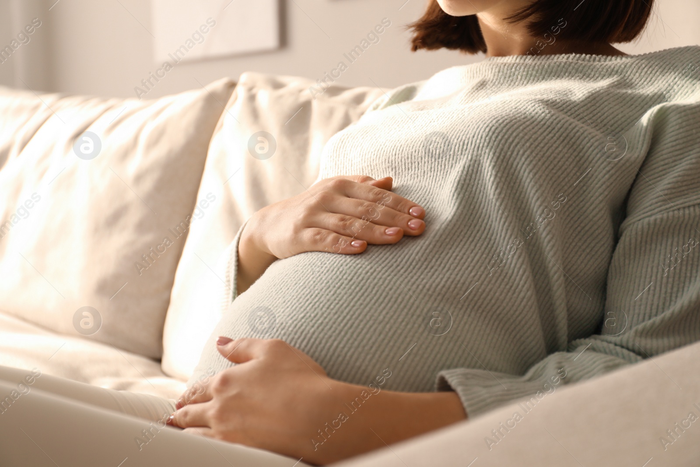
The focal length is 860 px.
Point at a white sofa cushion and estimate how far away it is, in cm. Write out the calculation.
Location: (248, 188)
Edge pixels: (164, 371), (309, 79)
Apparent size = sqrt((309 - 164)^2 + (371 - 79)^2) = 326 px
Real size: about 45.0 cm
Distance from the camera = focal length * real size / apparent size = 860 * 45.0 / 326 = 118.7 cm
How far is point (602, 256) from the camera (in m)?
0.862
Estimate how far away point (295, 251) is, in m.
0.900
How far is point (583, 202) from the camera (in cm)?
86.2
